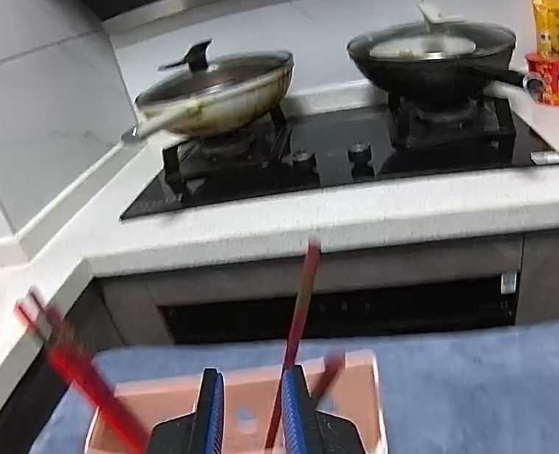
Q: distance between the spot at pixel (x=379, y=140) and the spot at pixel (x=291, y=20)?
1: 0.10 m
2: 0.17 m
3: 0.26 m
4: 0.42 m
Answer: 4
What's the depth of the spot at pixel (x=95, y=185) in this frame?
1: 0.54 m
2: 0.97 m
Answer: 2
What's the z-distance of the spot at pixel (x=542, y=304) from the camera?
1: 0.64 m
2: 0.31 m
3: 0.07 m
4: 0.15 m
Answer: 1
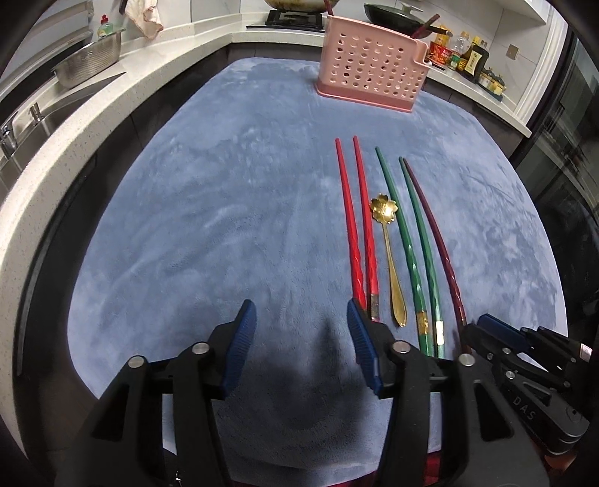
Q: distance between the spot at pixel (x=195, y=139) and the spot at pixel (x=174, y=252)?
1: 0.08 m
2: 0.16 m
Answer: 2
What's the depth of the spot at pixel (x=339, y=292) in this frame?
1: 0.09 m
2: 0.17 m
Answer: 2
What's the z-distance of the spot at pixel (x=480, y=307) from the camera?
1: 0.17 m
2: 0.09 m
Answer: 1
